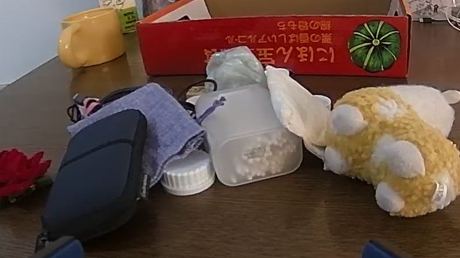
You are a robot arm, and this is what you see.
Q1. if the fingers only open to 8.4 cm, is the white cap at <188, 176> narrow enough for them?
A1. yes

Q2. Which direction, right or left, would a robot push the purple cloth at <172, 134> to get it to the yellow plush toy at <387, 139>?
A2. right

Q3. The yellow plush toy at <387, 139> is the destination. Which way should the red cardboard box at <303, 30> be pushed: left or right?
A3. right

